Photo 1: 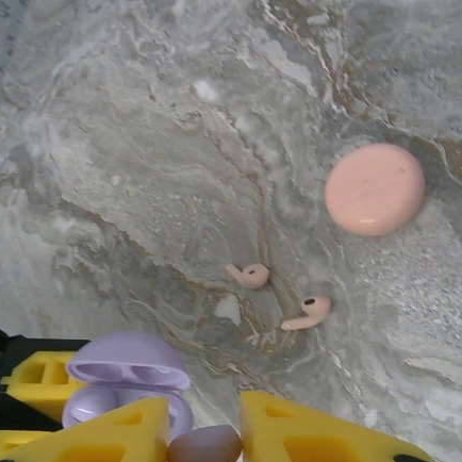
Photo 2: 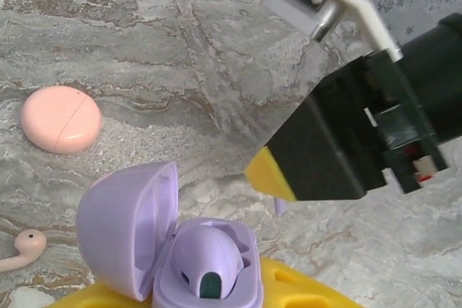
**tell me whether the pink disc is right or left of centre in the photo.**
left

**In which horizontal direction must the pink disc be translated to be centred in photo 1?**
left

